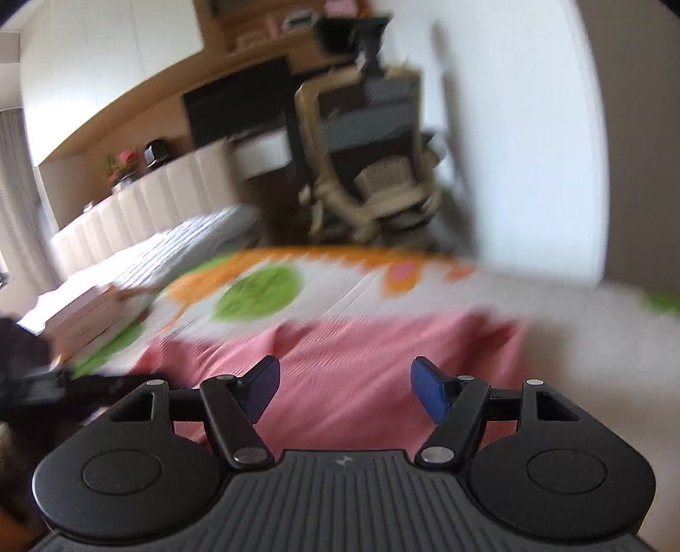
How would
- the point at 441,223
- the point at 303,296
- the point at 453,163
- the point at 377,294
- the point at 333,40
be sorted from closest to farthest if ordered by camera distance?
the point at 377,294, the point at 303,296, the point at 333,40, the point at 453,163, the point at 441,223

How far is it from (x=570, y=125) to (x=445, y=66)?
60.7cm

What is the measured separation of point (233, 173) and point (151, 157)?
0.81m

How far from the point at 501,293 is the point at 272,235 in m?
1.53

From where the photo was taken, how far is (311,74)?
59.96 inches

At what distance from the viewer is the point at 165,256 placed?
82.7cm

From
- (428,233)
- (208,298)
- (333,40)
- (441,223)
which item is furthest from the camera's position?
(428,233)

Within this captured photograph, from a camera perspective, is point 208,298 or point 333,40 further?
point 333,40

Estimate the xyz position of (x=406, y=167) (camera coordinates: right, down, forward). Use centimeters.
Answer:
(21.7, -42.8, 104.4)

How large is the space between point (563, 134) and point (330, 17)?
70.6cm

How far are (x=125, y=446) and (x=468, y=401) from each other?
0.277 feet

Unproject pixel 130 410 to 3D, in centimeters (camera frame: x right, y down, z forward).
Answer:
(-5.7, 3.2, 6.6)

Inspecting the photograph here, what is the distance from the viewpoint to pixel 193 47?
3.545ft

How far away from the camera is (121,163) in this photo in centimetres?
141.1

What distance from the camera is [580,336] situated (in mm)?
187

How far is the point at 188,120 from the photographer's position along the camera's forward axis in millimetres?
1524

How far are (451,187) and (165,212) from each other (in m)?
1.36

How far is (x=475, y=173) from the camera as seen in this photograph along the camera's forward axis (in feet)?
3.02

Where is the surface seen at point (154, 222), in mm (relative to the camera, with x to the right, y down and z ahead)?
(-988, -349, 1402)

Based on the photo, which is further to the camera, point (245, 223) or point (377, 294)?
point (245, 223)

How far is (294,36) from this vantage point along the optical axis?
1.34 meters

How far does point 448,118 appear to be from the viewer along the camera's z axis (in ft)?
3.19

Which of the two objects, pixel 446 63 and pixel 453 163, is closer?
pixel 446 63
